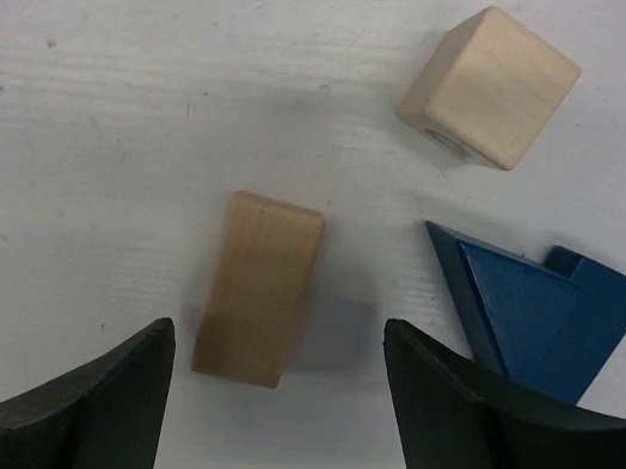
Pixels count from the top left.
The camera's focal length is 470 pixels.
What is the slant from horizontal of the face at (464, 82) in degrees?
Approximately 22 deg

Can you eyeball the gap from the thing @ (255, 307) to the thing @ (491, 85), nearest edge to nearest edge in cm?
Approximately 3 centimeters

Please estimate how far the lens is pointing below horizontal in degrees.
Approximately 76 deg

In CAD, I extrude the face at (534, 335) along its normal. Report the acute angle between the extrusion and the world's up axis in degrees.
Approximately 1 deg

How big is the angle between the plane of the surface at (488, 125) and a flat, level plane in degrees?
Approximately 1 deg

